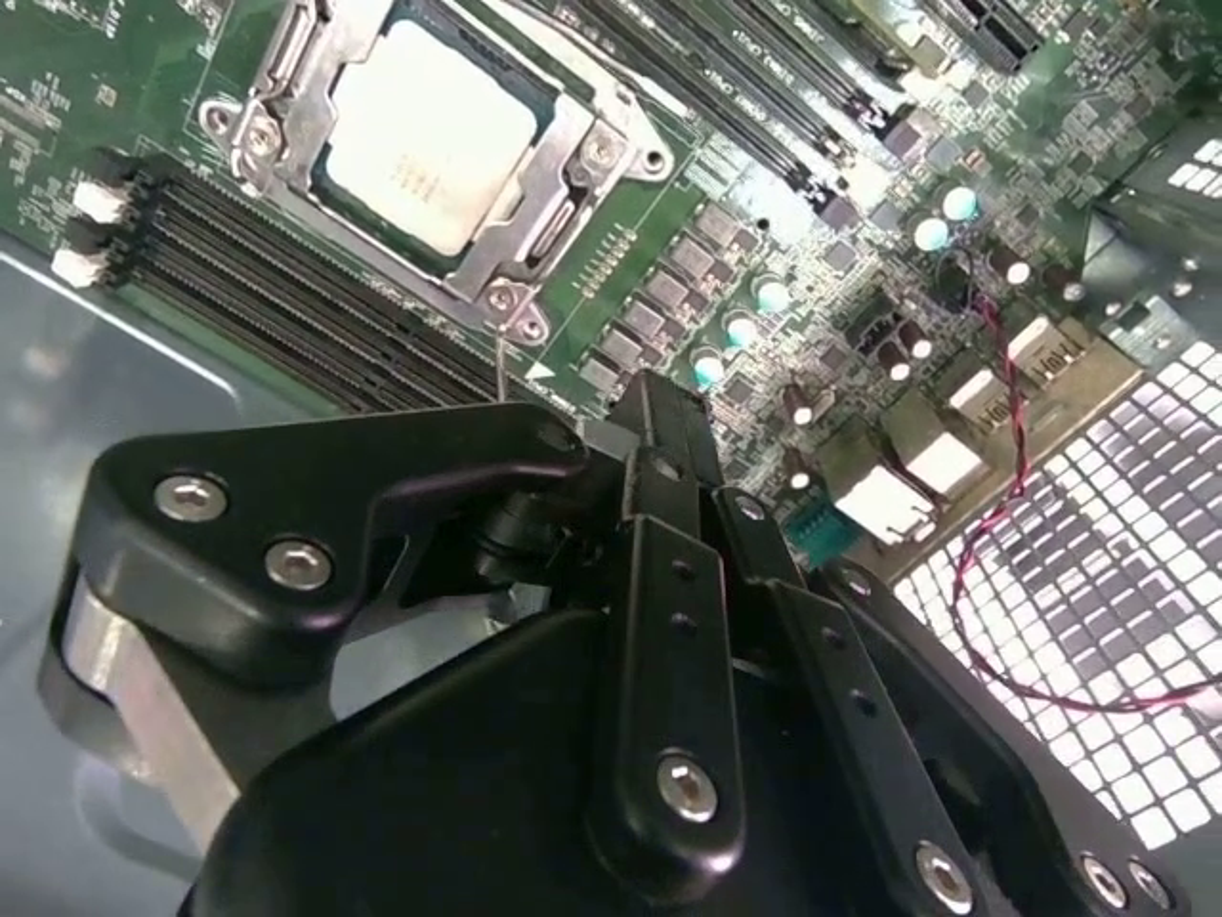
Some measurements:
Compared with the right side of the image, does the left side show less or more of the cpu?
more
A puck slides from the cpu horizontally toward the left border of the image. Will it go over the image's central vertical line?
no
